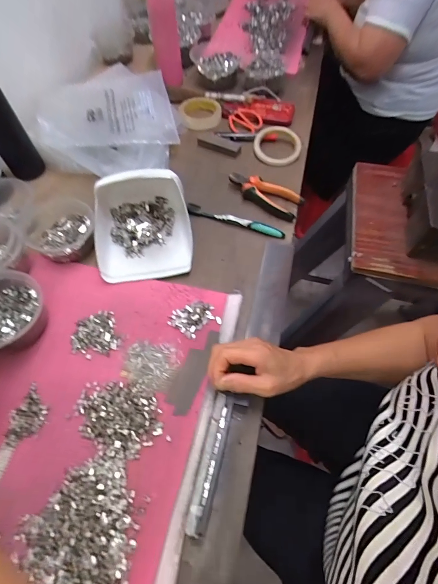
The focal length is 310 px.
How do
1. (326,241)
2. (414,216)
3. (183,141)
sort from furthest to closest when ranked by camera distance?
(326,241) > (183,141) > (414,216)

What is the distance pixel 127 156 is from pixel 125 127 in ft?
0.23

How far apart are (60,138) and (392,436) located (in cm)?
71.7

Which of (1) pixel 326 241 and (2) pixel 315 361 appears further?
(1) pixel 326 241

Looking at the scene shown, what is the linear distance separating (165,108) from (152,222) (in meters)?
0.33

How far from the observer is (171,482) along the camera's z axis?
0.36 meters

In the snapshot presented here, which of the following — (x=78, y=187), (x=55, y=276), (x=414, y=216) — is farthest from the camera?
(x=78, y=187)

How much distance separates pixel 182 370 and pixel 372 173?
1.967 feet

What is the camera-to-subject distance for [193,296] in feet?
1.56

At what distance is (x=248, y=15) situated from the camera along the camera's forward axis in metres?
1.07

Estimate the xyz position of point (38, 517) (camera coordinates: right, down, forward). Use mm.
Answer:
(-196, 245, 333)

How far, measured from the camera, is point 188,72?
0.83m

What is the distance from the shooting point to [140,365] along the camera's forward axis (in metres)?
0.42

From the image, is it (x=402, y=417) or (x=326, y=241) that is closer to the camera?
(x=402, y=417)

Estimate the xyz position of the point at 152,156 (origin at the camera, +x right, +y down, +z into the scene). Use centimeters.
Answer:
(-14.1, -28.6, 64.8)

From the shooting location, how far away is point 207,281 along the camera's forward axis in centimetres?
49.4

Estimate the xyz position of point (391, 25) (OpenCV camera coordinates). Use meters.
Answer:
(0.425, -0.657, 0.755)

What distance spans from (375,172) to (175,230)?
476 mm

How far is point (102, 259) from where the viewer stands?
0.49 m

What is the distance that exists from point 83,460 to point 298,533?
0.38 meters

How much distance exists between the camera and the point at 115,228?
53.4 cm

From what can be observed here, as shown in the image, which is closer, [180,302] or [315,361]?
[315,361]

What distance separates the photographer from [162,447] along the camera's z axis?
14.62 inches
